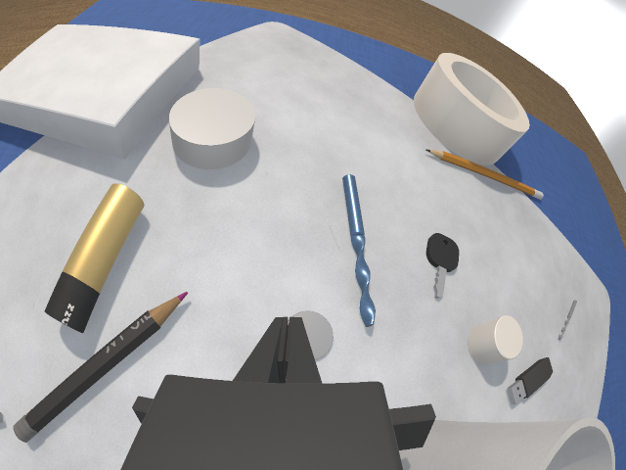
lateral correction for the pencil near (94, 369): left by 8 cm
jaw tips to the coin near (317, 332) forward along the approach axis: 1 cm
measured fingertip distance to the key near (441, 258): 10 cm
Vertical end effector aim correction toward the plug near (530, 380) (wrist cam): down
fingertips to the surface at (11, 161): 21 cm
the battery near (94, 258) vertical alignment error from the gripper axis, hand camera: up by 3 cm
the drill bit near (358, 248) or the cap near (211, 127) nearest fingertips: the drill bit
